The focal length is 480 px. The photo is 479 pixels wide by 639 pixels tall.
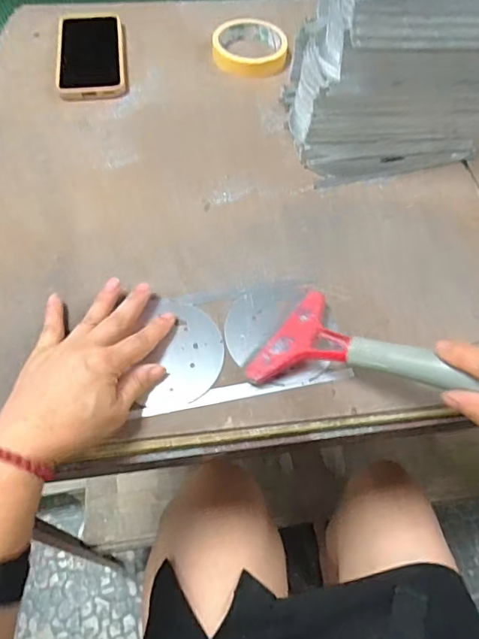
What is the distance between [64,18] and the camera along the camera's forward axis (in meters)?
0.625

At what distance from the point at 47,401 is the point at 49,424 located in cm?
1.5

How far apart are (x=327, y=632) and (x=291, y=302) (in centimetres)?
31.7

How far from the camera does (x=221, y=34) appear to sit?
610mm

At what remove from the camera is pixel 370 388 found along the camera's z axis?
38.7cm

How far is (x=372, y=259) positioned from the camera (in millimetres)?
452

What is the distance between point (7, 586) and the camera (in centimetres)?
27.8

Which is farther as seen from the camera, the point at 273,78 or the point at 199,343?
the point at 273,78

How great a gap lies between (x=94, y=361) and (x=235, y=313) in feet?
0.437

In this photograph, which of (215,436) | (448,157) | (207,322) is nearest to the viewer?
(215,436)

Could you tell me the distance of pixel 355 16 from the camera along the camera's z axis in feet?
1.258

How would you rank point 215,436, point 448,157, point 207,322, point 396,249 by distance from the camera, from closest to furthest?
1. point 215,436
2. point 207,322
3. point 396,249
4. point 448,157

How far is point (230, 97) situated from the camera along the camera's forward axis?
0.556 m

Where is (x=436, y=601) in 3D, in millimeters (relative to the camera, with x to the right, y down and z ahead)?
(199, 285, 480)

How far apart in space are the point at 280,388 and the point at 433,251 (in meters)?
0.215

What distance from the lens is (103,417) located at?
326 mm

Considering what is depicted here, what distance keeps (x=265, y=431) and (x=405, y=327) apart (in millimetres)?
155

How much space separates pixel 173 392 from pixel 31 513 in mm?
129

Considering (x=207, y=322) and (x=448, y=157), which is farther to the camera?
(x=448, y=157)

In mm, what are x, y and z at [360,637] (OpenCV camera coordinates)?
(115, 302, 452)

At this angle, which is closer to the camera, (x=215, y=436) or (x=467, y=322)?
(x=215, y=436)

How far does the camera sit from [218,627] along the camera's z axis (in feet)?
1.468

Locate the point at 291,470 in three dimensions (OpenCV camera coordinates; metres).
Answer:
(0.094, 0.273, 0.860)
